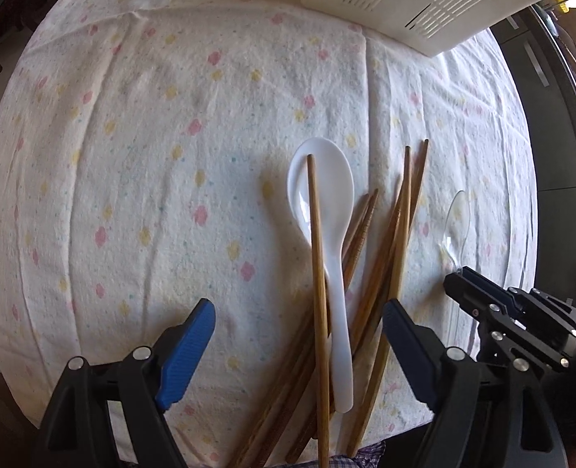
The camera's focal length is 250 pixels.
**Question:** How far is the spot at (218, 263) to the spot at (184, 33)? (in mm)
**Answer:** 151 millimetres

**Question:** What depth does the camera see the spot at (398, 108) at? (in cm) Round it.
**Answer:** 15 centimetres

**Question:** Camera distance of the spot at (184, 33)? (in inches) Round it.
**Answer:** 5 inches

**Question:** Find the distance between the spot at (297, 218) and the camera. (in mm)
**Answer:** 129 millimetres

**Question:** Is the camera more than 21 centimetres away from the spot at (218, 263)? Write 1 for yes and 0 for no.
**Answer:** 0

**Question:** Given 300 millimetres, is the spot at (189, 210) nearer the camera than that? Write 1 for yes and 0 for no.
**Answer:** 1

